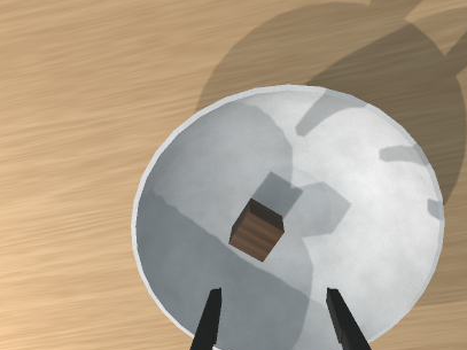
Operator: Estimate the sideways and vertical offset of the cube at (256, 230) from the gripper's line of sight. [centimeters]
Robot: 0.9 centimeters left and 0.1 centimeters up in the gripper frame.
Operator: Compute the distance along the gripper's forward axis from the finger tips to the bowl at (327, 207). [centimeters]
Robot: Roughly 10.0 centimeters ahead of the tips.
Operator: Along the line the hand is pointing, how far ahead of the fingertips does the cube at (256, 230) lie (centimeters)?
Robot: 7.2 centimeters in the pointing direction.
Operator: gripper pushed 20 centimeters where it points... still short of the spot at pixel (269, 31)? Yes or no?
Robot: No.
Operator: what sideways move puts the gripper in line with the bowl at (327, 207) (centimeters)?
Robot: Roughly 4.8 centimeters right for the bowl at (327, 207).
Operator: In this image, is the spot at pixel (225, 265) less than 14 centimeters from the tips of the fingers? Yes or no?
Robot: Yes.
